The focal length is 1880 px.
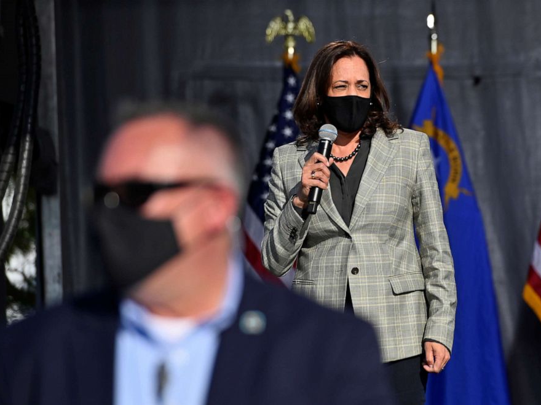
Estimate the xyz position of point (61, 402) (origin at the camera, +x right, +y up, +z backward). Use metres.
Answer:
(-0.30, -0.29, -2.71)

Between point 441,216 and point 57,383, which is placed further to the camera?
point 441,216

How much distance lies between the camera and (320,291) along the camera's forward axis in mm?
5953

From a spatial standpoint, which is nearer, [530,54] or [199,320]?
[199,320]

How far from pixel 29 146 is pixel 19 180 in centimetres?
17

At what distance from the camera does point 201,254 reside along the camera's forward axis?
279 centimetres

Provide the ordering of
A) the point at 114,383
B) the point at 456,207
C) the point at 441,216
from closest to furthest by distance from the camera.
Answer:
the point at 114,383 < the point at 441,216 < the point at 456,207

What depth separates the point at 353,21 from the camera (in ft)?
34.4

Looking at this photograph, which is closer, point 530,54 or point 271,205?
point 271,205

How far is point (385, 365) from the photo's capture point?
584 cm

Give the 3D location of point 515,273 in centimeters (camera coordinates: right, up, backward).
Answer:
(136, -39, -1038)

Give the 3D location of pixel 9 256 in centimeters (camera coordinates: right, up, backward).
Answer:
(-149, -31, -1071)

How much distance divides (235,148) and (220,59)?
7.67 m

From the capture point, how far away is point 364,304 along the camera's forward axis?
5.86 m

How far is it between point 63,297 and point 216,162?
7.21 metres

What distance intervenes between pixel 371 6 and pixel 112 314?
25.4ft

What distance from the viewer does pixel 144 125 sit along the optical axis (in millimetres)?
2813

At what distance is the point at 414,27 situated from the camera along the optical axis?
10.4 m

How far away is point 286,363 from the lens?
2.73 metres

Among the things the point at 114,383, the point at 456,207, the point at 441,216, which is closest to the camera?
the point at 114,383

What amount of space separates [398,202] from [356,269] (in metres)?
0.27

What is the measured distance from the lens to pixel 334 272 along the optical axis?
5.91 metres

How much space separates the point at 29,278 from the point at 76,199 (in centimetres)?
57
